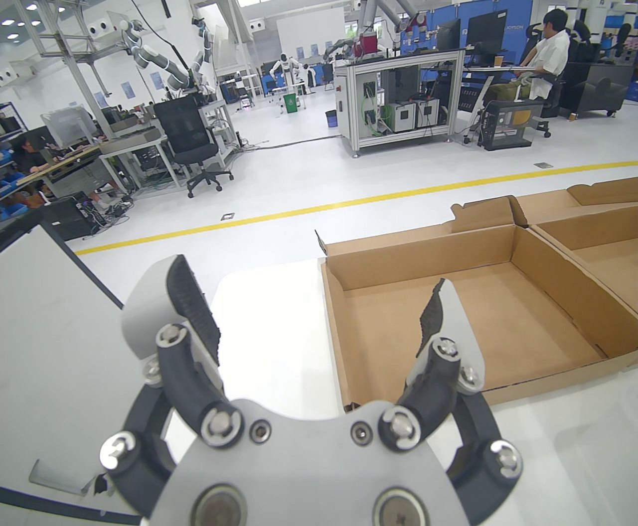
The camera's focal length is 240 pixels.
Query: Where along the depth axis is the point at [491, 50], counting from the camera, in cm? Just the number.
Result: 212.8
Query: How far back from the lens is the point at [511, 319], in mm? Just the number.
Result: 311
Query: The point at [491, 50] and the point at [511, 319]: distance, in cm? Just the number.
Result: 323.8
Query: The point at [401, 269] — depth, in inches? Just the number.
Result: 15.5
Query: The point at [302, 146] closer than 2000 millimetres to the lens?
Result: No.
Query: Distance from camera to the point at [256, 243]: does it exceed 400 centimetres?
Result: No.
